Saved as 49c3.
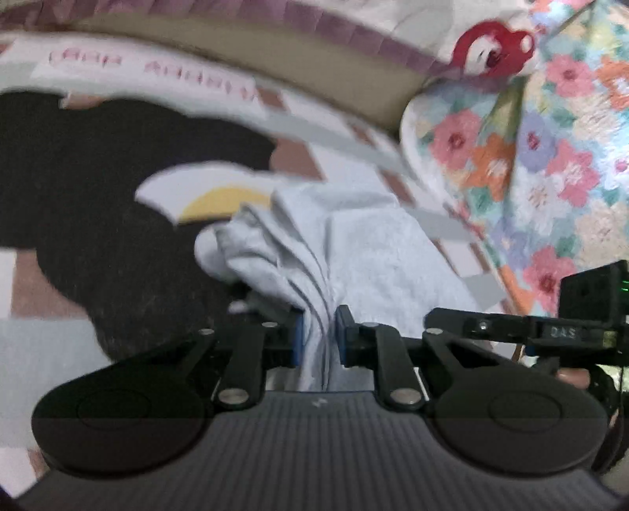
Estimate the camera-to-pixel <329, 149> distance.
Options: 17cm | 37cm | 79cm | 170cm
37cm
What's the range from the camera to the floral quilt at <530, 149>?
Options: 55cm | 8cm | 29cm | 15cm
55cm
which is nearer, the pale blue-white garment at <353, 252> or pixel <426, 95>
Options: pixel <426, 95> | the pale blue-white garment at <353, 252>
the pale blue-white garment at <353, 252>
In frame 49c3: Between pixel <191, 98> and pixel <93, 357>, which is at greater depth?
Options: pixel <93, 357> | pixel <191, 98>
pixel <191, 98>
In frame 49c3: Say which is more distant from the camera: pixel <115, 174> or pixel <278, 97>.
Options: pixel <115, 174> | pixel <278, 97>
pixel <278, 97>
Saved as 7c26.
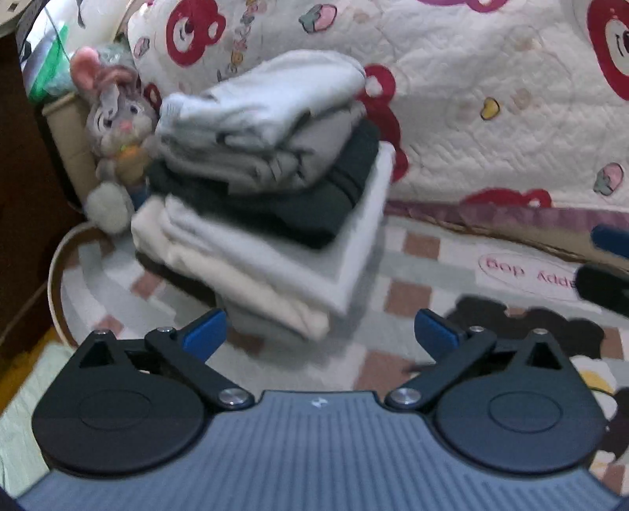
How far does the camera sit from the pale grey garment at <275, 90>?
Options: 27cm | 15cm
27cm
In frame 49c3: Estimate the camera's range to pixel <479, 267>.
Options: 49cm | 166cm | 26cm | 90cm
49cm
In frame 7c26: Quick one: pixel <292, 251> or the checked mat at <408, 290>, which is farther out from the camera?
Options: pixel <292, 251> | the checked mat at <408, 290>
the checked mat at <408, 290>
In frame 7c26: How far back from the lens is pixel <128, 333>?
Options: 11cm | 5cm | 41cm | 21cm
41cm
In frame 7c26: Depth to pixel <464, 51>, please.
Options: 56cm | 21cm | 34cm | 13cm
34cm
